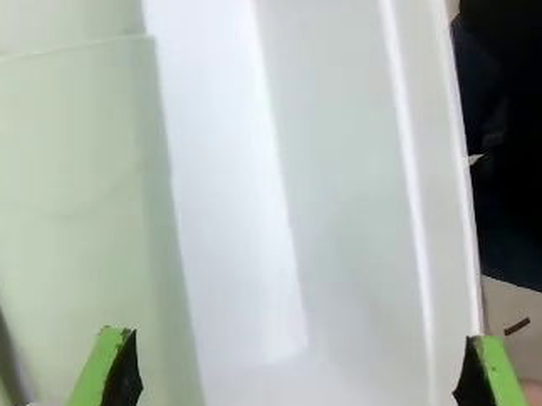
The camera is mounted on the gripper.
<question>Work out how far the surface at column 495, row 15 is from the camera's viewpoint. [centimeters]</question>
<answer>Somewhere near 48.3 cm.</answer>
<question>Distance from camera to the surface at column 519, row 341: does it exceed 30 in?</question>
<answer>yes</answer>
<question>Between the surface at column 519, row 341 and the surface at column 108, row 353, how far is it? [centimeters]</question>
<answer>Approximately 159.0 cm.</answer>
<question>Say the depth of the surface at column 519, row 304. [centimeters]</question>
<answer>The camera is 151.5 cm from the surface at column 519, row 304.</answer>
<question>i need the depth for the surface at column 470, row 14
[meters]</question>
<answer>Around 0.516 m.</answer>
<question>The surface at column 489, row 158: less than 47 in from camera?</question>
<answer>yes</answer>
